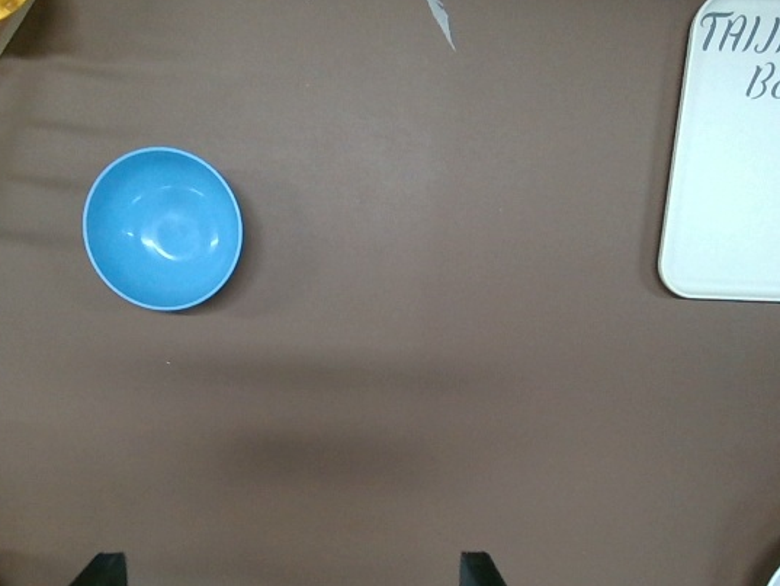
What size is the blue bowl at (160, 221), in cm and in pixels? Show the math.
Real span ≈ 13.6 cm
Opposite edges: (162, 147), (162, 310)
Apparent span = 310 - 147 = 163 px
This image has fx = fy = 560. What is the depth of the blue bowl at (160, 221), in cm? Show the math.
Distance from the camera = focal length · real span / apparent span = 560 · 13.6 / 163 = 46.7 cm
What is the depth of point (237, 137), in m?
0.507
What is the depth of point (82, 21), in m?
0.491
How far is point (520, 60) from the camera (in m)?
0.495
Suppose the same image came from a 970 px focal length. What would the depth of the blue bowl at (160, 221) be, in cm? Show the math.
Distance from the camera = focal length · real span / apparent span = 970 · 13.6 / 163 = 80.9 cm
